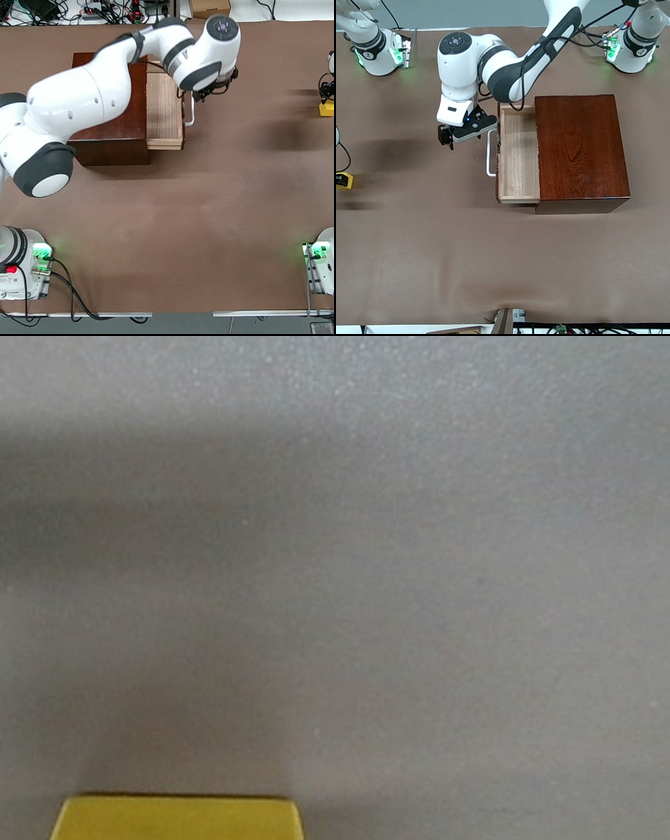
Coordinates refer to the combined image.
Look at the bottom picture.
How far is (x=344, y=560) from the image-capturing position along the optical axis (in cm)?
17.4

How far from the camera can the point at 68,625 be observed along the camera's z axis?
17.0 cm

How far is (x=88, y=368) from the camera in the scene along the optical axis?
160mm

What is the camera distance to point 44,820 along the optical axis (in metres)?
0.178

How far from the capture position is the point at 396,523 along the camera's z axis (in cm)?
17.4

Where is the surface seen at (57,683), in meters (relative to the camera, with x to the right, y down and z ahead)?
(-0.057, 0.020, 0.172)

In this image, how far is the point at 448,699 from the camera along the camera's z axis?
0.599 feet

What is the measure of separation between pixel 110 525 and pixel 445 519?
0.215 feet

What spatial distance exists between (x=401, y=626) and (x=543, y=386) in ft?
0.175

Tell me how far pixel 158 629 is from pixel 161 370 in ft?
0.165

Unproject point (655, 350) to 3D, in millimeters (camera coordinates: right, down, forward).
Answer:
(60, -45, 173)

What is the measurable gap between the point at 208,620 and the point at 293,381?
0.049 m

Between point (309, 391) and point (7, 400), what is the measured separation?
57 millimetres

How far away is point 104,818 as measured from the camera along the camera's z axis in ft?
0.549

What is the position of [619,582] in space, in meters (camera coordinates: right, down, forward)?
(0.056, -0.001, 0.182)

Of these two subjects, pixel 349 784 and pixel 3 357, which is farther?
pixel 349 784

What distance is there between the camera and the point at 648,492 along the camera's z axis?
178 mm

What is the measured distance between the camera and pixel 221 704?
17.7 cm

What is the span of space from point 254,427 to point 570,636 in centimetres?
7.6

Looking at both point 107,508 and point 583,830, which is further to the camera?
point 583,830
